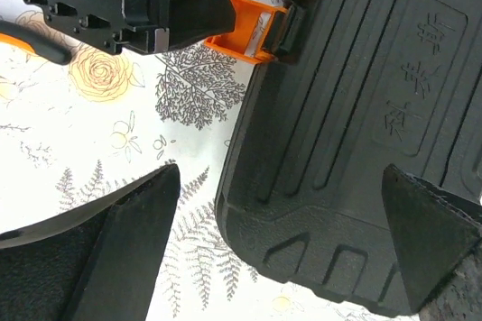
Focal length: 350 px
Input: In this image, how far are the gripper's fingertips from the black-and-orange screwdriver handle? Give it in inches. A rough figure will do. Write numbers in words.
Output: Seven inches
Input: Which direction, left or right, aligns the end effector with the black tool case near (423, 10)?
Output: Right
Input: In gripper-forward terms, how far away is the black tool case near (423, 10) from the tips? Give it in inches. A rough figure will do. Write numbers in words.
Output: Three inches
